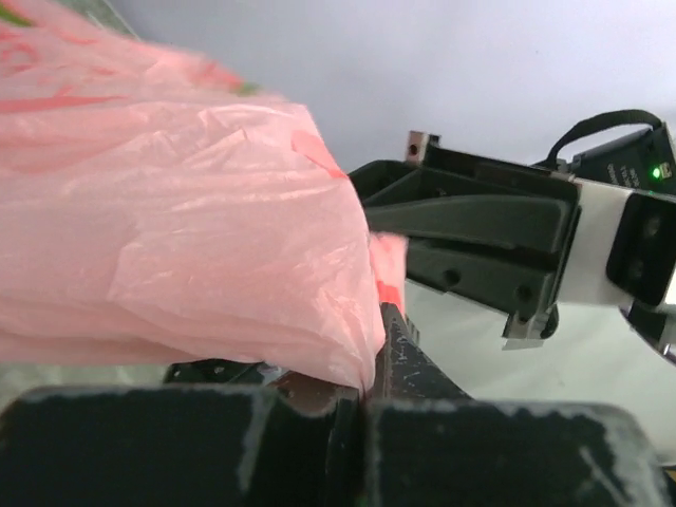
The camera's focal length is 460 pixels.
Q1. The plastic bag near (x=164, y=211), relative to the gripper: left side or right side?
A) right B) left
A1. B

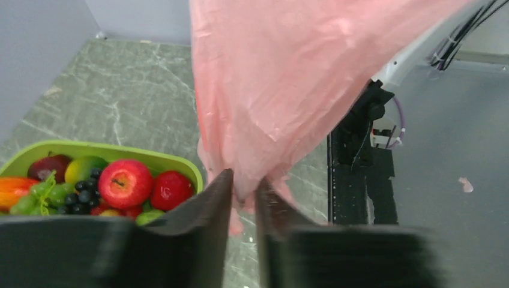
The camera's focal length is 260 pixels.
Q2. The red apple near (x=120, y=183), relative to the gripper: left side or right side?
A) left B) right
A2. A

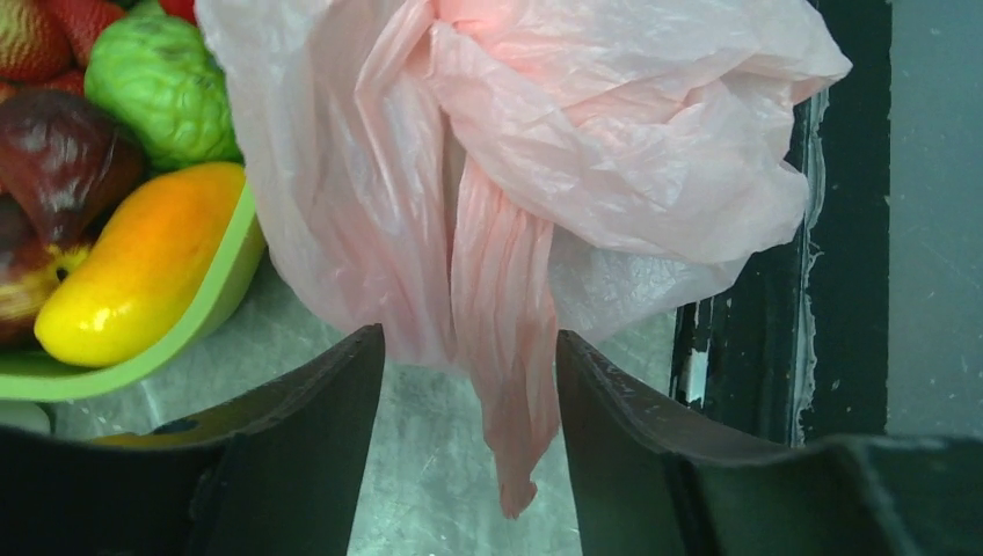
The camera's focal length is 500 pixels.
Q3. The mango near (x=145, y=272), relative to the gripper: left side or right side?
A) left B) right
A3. A

